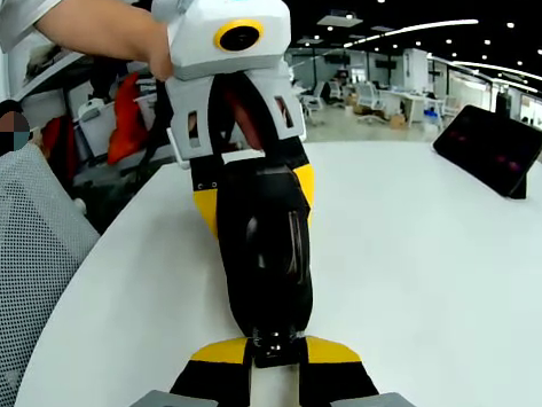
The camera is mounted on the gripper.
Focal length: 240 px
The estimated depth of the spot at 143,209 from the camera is 30.0 centimeters.
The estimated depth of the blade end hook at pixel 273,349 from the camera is 10.7 centimeters.
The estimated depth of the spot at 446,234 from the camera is 18.6 centimeters.
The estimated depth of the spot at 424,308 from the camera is 12.5 centimeters.
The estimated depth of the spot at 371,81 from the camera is 467.1 centimeters.
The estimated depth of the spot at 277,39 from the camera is 12.1 centimeters.
